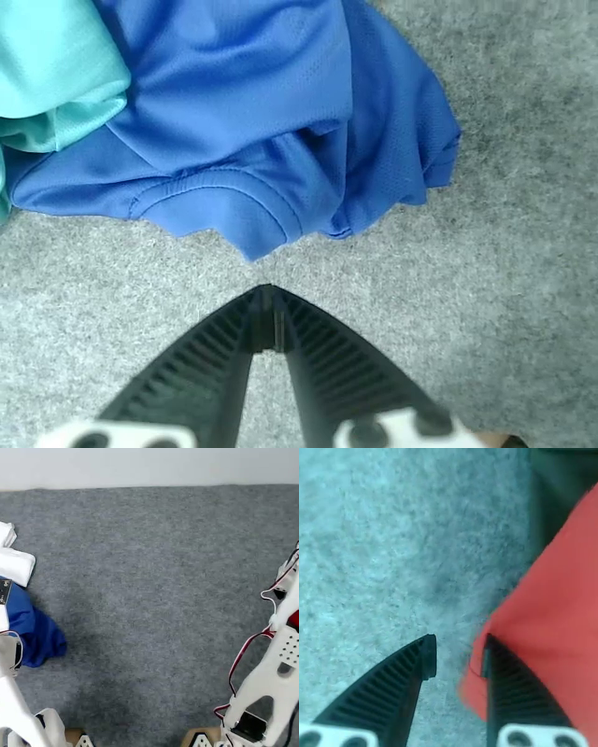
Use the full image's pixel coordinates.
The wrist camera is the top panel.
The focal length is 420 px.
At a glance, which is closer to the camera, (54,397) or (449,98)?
(449,98)

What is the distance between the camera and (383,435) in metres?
0.073

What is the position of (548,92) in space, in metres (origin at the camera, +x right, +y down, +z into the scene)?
(0.104, -0.055, 0.175)

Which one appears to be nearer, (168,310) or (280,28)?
(280,28)

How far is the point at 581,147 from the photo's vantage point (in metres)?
0.177

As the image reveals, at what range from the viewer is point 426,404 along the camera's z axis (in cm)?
8.1

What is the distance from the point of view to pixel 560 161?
0.589 ft

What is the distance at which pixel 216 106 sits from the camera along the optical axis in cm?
15.8

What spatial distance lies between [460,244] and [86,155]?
0.171 m

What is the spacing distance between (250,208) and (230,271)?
0.220ft

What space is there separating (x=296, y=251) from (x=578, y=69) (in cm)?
14.0

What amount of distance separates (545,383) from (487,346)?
0.032 meters

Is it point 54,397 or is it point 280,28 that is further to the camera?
point 54,397

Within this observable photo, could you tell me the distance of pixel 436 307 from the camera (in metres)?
0.197

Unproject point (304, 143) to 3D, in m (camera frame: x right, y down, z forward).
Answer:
(0.002, -0.030, 0.153)

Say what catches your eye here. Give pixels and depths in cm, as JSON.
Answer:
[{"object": "teal shirt", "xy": [47, 75], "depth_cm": 14.1}, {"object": "blue shirt", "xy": [261, 121], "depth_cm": 14.9}]

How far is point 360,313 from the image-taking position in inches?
7.90

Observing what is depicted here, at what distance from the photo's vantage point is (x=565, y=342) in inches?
7.59
